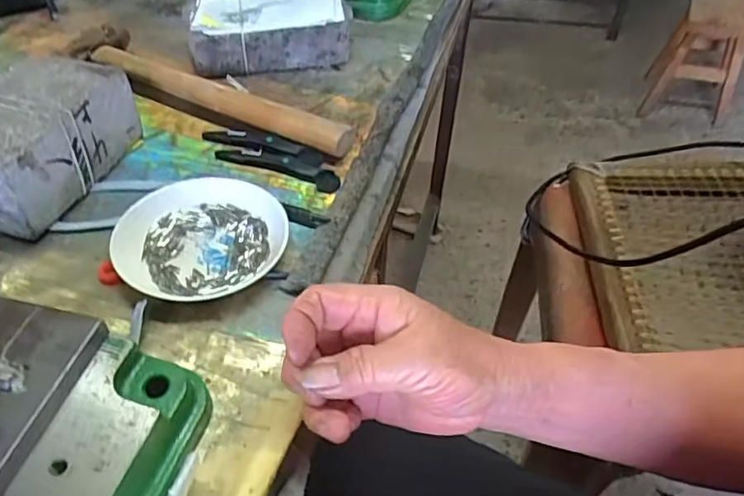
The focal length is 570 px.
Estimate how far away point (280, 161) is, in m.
0.459
